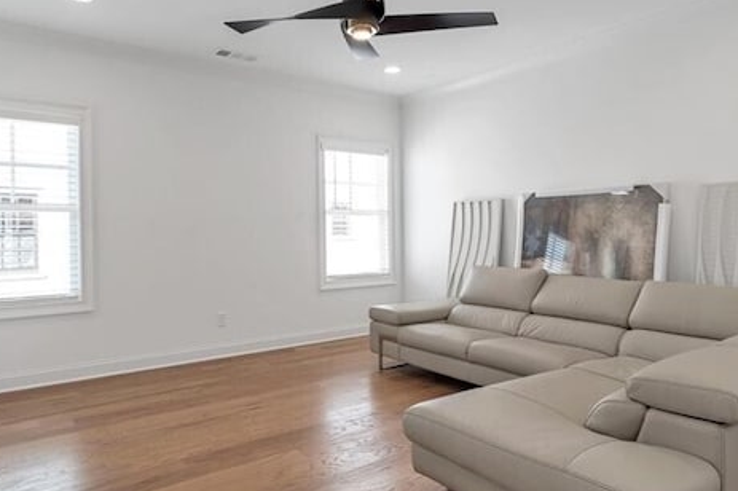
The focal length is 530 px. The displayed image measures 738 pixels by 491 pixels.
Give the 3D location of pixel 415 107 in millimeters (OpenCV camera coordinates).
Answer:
(542, -1630, 6232)

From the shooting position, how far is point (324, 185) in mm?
5789

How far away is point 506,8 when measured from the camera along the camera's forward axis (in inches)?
150

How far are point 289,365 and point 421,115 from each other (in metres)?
3.22

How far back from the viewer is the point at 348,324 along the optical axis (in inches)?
237

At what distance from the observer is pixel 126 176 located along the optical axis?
14.9 feet

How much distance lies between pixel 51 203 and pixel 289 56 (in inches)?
93.5

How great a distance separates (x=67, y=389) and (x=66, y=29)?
2827mm

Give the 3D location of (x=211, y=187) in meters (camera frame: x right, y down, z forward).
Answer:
(-1.51, -0.56, 5.01)

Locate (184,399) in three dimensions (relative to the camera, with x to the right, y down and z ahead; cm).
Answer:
(-136, 112, 389)

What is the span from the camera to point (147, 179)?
466 cm

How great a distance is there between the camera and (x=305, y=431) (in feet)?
10.7

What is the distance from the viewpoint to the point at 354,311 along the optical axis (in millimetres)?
6065

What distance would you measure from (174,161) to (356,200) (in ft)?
6.92

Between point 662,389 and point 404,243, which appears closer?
point 662,389

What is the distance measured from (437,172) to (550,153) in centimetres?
143

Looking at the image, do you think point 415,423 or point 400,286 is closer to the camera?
point 415,423

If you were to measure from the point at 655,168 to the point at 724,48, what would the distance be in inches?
35.8

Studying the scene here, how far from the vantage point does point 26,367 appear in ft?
13.6

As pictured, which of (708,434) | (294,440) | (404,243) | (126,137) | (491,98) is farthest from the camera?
(404,243)

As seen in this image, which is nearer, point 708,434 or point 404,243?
point 708,434

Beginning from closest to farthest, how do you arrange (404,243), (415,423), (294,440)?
(415,423) → (294,440) → (404,243)

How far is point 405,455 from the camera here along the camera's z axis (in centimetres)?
293
